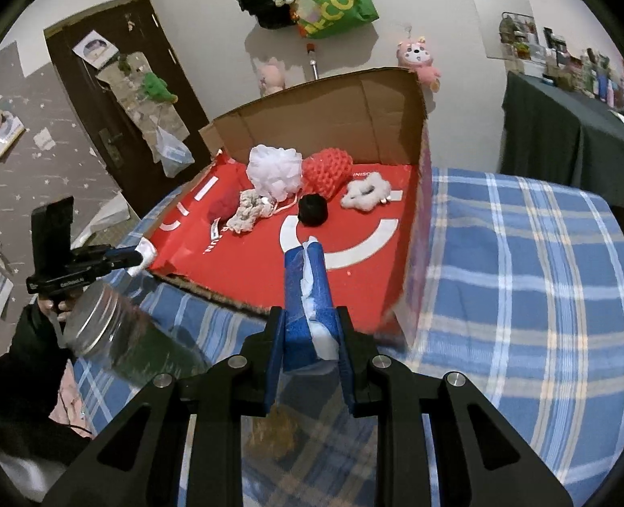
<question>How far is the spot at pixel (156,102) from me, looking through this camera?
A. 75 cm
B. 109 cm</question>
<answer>B</answer>
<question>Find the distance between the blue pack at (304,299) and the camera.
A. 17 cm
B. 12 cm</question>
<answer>B</answer>
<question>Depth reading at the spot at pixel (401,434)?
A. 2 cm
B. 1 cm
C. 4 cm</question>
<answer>C</answer>
